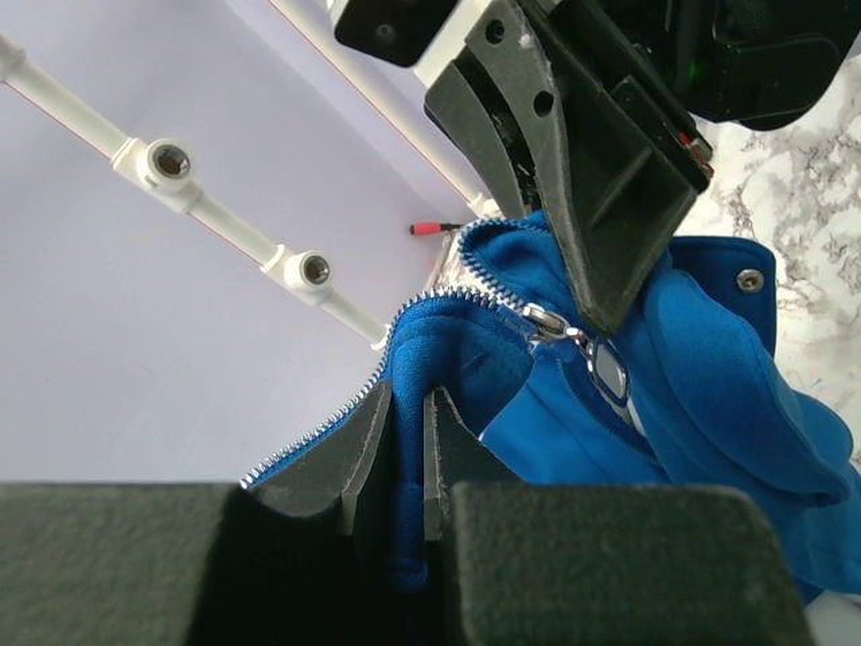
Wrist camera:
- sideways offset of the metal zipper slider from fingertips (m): 0.061 to the right
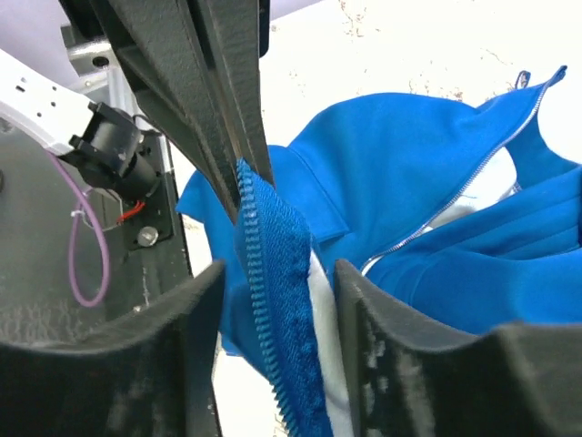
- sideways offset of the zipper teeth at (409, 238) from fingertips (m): 0.129 to the right
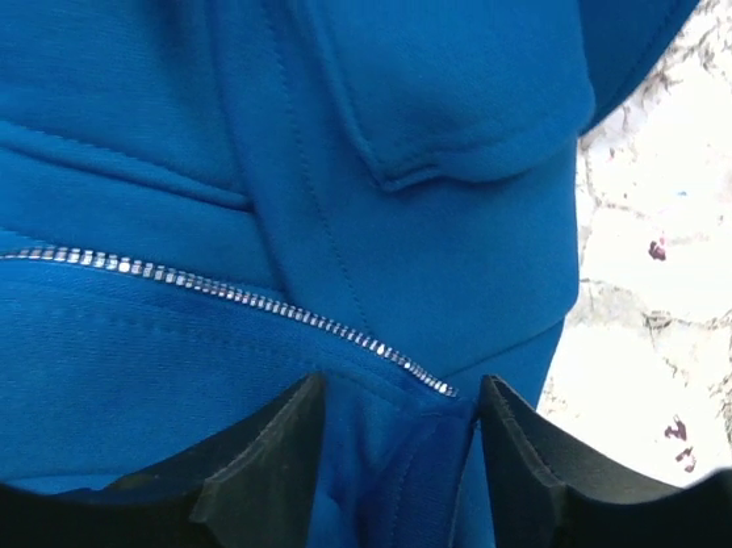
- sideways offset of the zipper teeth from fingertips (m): 0.072 to the left
